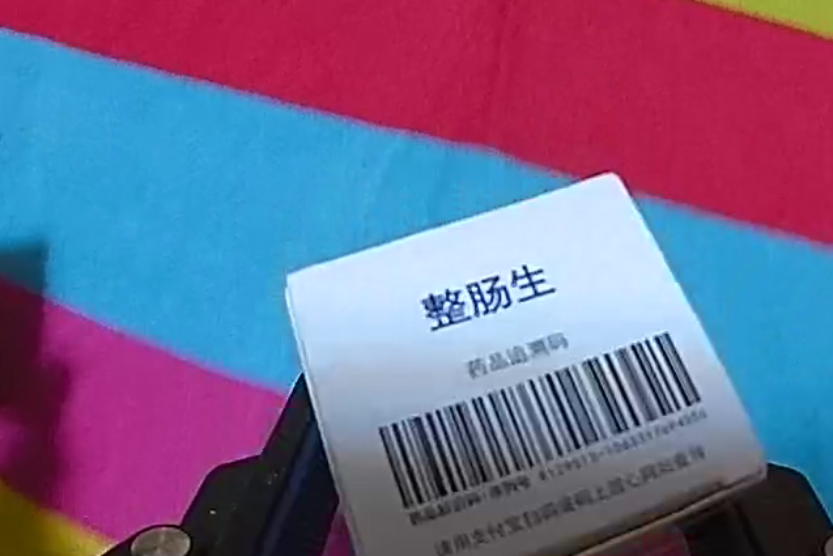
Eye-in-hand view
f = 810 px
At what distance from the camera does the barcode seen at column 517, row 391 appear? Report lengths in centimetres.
That's 9cm.
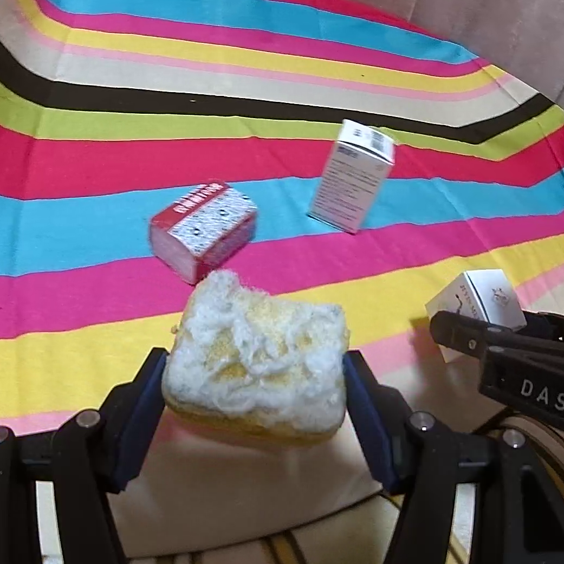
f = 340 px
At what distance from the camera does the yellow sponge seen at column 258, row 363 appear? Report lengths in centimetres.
That's 10cm.
